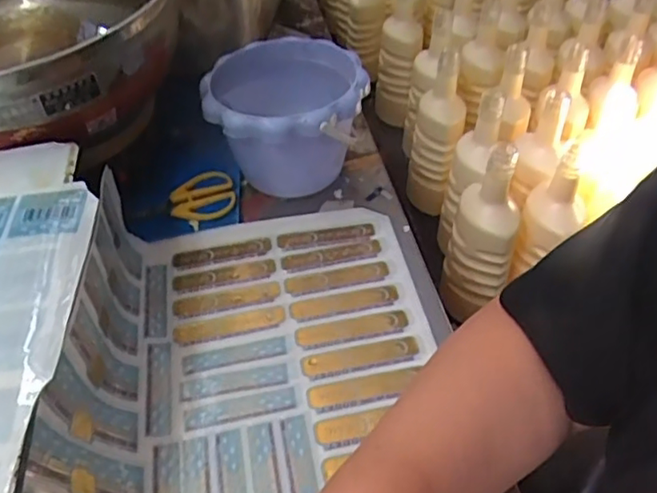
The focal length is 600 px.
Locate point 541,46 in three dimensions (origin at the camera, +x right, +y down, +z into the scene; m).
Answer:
(0.345, -0.324, 0.975)

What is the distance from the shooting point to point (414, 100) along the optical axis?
1016 millimetres

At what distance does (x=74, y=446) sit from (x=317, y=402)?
170mm

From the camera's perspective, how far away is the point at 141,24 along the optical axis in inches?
19.20

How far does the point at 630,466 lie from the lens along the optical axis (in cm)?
30.0

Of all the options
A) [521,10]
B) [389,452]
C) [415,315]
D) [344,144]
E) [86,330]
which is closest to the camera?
[389,452]

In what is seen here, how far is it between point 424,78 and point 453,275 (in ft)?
1.25

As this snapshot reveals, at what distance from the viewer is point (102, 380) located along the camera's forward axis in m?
0.44

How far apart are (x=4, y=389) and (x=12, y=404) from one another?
0.01 m

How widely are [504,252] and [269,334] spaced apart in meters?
0.33

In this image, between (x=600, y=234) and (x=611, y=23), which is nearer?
(x=600, y=234)

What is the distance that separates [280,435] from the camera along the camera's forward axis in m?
0.44

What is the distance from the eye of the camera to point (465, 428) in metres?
0.30

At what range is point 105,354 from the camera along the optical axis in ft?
1.46

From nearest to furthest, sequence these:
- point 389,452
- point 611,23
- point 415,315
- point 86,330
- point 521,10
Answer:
point 389,452, point 86,330, point 415,315, point 611,23, point 521,10

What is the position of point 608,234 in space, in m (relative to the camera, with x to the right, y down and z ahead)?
(0.153, -0.006, 0.329)

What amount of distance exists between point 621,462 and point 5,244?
0.40 m

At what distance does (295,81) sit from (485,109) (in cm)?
25.8

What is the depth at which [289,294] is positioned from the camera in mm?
532

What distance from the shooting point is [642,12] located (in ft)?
3.20

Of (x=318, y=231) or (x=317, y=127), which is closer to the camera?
(x=317, y=127)

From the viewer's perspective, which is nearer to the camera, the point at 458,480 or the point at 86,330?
the point at 458,480

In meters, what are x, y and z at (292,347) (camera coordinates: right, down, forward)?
(-0.029, 0.082, 0.488)
